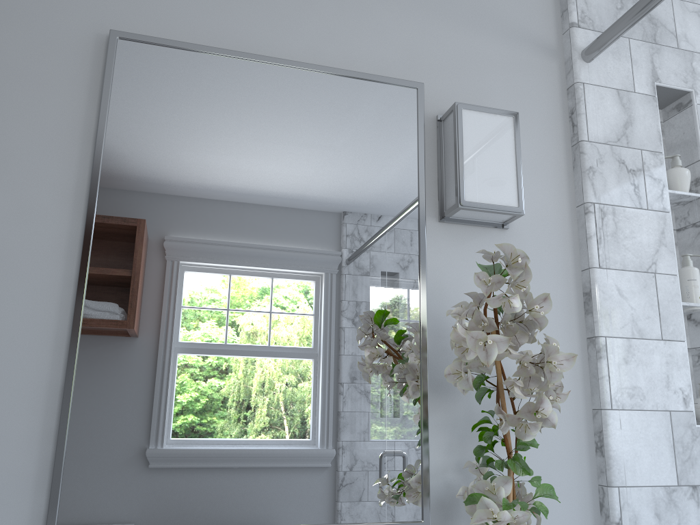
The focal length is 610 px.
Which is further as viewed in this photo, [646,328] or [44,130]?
[646,328]

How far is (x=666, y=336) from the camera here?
4.19m

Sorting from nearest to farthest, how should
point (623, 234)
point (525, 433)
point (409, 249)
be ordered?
point (525, 433)
point (409, 249)
point (623, 234)

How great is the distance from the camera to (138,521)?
1054 millimetres

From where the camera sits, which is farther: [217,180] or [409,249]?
[409,249]

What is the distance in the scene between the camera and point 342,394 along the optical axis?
1.20m

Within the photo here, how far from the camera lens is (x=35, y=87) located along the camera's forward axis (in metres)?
1.20

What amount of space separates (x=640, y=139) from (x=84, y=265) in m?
4.87

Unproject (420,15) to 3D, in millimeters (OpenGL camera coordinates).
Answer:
(176, 614, -1505)

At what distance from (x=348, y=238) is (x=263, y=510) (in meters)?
0.56

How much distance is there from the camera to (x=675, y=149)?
4.83 metres

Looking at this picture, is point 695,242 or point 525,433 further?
point 695,242

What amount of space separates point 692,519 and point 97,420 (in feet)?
11.9

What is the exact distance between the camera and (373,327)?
1254 millimetres

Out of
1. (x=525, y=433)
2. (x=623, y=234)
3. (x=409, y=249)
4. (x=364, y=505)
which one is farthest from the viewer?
(x=623, y=234)

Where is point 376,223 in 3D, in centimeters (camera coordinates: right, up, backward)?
(6, 8, -131)

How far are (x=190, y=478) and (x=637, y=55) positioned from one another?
17.6 ft

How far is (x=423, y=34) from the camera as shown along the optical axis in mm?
1494

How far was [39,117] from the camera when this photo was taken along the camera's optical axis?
47.0 inches

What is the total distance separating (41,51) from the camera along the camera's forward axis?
1.22m

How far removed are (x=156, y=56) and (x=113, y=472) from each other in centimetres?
82

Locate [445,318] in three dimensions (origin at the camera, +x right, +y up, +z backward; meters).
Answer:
(0.21, -0.12, -1.33)

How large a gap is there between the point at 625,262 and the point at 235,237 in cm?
414
